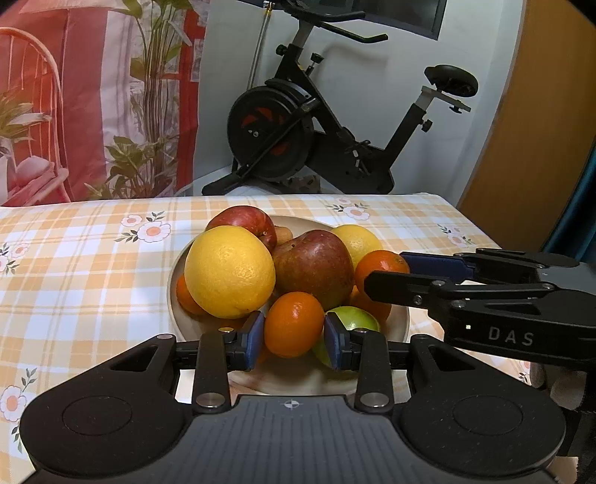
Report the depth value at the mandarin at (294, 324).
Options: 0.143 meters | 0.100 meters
0.143 meters

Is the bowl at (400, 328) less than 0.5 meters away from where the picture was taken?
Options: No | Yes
Yes

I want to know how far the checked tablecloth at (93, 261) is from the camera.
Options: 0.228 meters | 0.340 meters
0.228 meters

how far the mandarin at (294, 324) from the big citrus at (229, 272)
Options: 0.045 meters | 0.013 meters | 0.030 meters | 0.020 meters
0.045 meters

